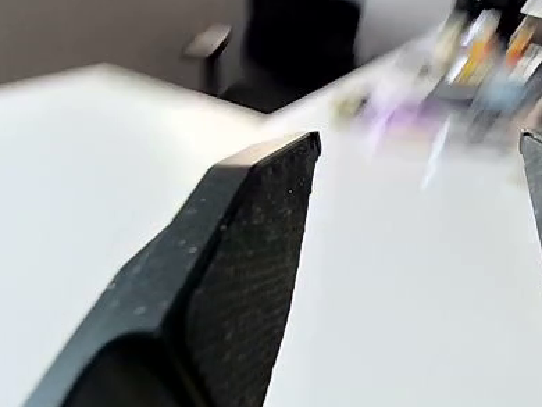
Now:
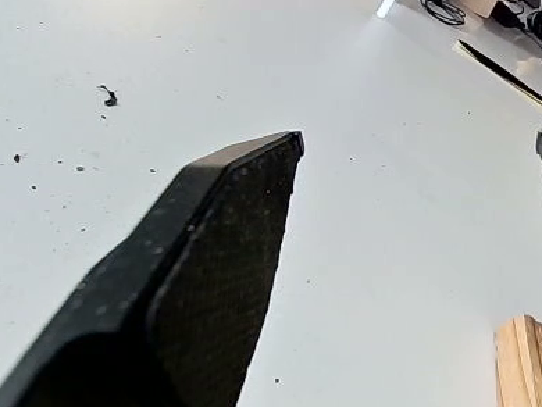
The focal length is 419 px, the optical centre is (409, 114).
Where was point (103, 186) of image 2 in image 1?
out of view
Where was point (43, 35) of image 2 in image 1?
hidden
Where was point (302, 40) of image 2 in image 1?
[352, 268]
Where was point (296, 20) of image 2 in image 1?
[345, 245]
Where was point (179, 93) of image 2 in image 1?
hidden
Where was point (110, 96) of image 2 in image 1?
out of view
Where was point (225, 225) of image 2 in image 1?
on the gripper
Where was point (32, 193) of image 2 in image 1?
out of view
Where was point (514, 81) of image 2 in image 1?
out of view
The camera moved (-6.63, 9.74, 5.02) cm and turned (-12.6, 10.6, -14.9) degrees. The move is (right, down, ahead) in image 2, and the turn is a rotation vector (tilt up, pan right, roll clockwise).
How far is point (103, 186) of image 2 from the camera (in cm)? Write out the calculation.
In image 1: out of view, so can't triangulate
Estimated depth ≈ 17.5 cm
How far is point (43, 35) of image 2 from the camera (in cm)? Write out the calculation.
In image 1: hidden, so can't triangulate
Estimated depth ≈ 21.5 cm
